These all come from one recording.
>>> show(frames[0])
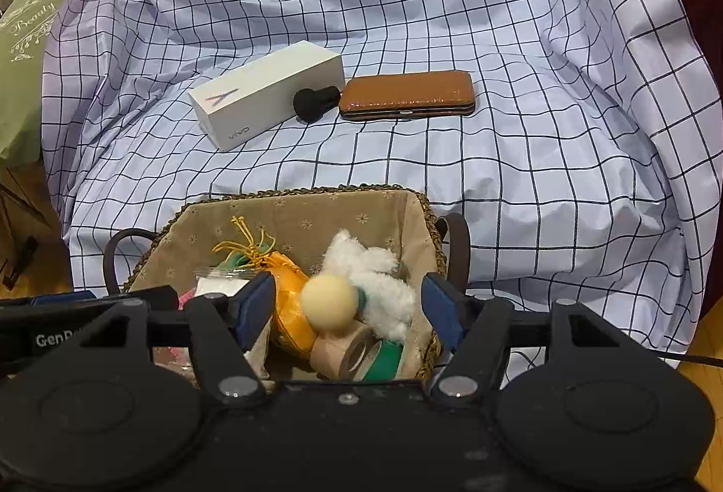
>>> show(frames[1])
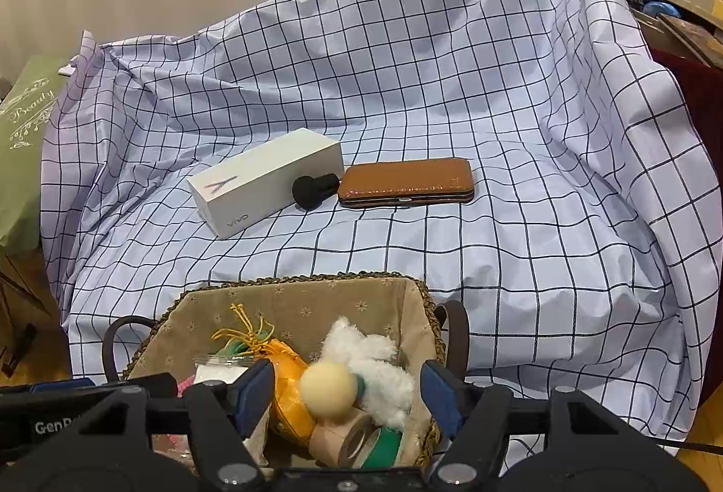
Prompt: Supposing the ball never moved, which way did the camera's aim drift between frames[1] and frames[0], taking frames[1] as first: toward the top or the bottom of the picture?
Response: the bottom

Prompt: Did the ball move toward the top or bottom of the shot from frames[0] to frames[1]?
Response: bottom

